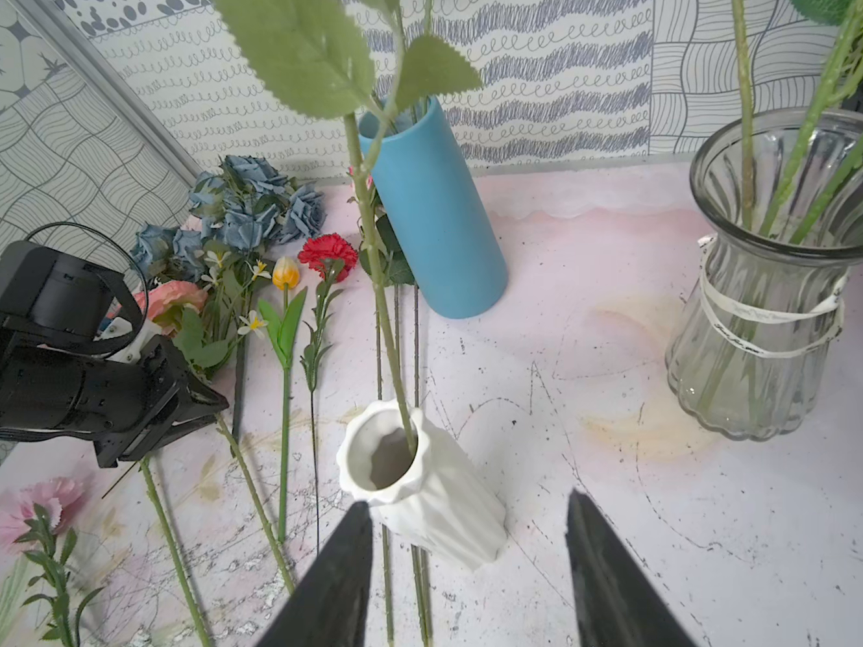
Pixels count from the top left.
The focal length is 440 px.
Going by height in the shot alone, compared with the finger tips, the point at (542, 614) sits lower.
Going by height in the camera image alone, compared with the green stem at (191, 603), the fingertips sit higher.
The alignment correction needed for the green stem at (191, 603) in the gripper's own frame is 24 cm left and 33 cm down.
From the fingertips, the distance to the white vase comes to 16 cm.
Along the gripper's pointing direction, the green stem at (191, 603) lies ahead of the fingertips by 16 cm.
